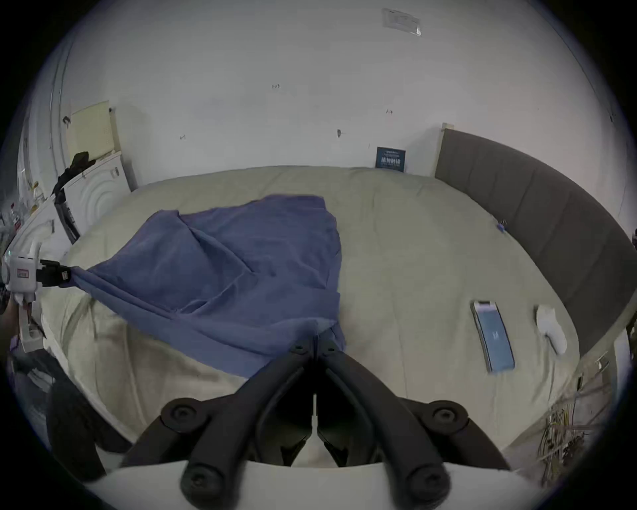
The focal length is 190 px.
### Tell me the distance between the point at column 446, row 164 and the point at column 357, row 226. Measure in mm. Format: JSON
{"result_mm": 780}

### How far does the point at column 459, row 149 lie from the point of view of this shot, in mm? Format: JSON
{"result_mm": 642}

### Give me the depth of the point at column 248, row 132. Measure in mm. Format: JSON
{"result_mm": 873}

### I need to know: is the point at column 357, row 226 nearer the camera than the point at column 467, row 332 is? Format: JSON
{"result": false}

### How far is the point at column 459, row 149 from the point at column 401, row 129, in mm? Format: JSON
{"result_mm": 348}

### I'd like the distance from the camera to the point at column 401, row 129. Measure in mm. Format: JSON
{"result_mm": 841}

